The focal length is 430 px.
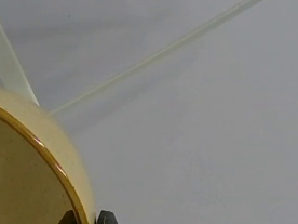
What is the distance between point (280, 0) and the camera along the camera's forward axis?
0.317 metres

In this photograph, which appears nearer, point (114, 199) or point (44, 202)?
point (44, 202)

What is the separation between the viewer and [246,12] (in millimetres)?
323

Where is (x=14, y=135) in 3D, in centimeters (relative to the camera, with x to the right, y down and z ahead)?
(-4.7, 0.8, 14.4)

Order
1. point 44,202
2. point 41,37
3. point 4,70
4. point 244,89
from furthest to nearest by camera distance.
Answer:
point 41,37, point 244,89, point 4,70, point 44,202

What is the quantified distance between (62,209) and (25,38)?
0.252 metres

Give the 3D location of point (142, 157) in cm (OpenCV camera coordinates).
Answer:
(-0.6, 3.8, 35.4)

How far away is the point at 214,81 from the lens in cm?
33.4

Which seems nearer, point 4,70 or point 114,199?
point 4,70

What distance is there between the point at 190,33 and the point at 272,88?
72 mm

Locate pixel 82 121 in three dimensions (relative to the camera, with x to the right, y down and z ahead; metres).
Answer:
(-0.057, 0.009, 0.364)

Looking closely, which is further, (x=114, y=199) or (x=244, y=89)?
(x=114, y=199)

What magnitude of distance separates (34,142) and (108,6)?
0.244m

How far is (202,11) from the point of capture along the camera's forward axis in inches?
13.01

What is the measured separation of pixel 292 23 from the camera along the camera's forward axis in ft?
1.040

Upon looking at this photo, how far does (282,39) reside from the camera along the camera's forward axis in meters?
0.320

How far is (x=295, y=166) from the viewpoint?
0.327 metres

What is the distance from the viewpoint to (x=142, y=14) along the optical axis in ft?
1.120

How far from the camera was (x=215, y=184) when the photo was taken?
0.342 metres

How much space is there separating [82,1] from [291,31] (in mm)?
160

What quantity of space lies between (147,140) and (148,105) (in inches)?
1.11

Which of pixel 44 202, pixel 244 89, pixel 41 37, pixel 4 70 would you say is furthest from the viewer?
pixel 41 37

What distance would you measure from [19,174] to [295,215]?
247mm
